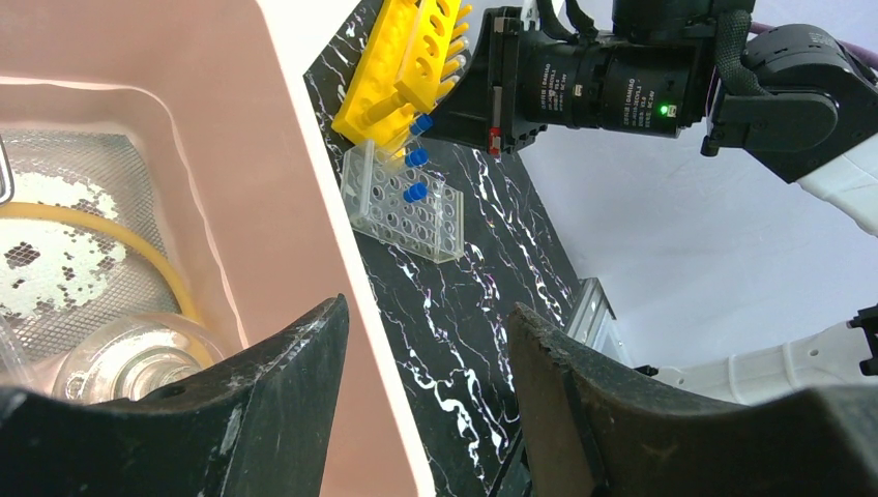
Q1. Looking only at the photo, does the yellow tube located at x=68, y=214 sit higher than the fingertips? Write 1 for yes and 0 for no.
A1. 1

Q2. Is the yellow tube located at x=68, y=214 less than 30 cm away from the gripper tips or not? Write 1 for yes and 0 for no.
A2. 1

